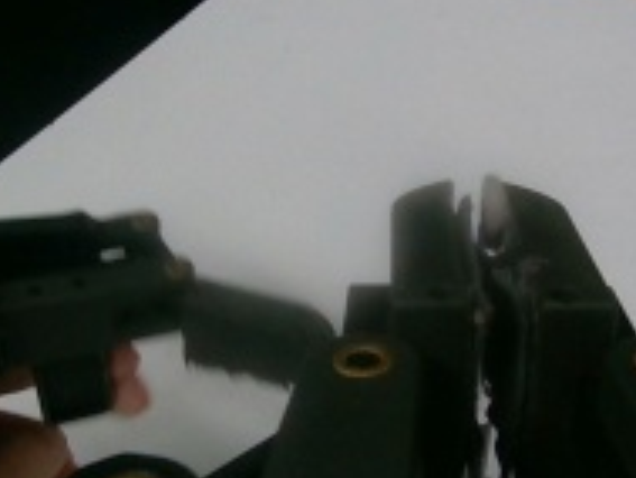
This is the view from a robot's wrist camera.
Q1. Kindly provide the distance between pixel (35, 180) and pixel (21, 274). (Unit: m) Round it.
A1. Estimated: 0.30 m.

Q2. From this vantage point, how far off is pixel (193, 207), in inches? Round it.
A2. 16 in or so.

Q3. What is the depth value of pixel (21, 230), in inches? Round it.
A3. Approximately 8 in.

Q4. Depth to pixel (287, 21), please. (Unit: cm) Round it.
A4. About 50 cm.

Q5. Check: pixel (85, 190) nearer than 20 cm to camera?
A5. No

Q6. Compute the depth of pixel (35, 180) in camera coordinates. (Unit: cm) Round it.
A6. Around 47 cm.

